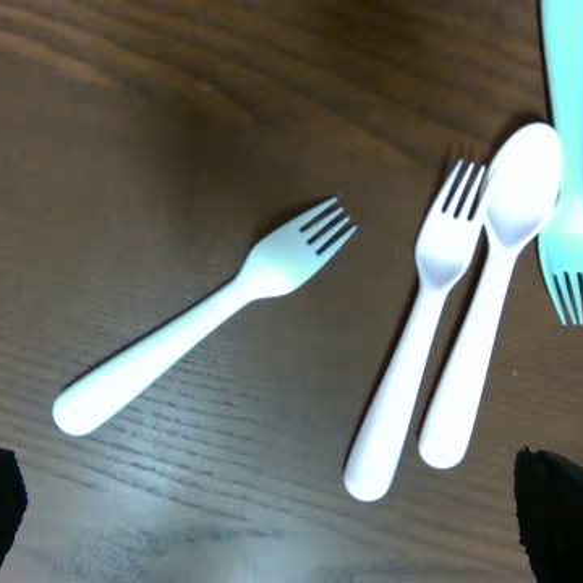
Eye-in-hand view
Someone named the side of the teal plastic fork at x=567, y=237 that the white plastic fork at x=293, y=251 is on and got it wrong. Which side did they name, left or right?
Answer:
Right
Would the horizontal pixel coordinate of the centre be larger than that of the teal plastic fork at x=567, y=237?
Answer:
No
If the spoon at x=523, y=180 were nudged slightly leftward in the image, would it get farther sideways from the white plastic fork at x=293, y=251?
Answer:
No
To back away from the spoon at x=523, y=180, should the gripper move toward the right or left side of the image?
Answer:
Left
